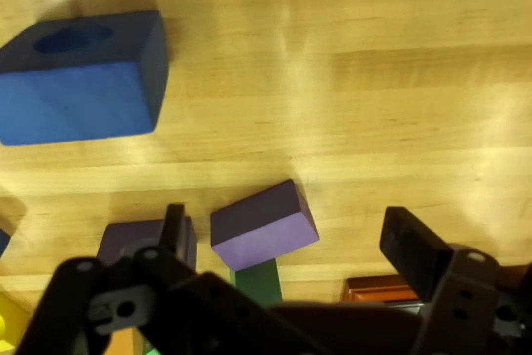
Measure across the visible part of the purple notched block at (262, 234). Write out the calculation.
Real size ≈ 5.2 cm
Opposite edges: (247, 197), (273, 258)
Size in pixels = sqrt((273 - 247)^2 + (258 - 197)^2) = 66 px
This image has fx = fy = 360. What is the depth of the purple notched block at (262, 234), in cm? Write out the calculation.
Distance = focal length * real size / size in pixels = 360 * 5.2 / 66 = 28.4 cm
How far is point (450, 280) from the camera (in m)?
0.10
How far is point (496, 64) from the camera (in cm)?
23.1
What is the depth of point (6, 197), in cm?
30.0
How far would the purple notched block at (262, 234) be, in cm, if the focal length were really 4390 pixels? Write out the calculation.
Distance = focal length * real size / size in pixels = 4390 * 5.2 / 66 = 345.9 cm
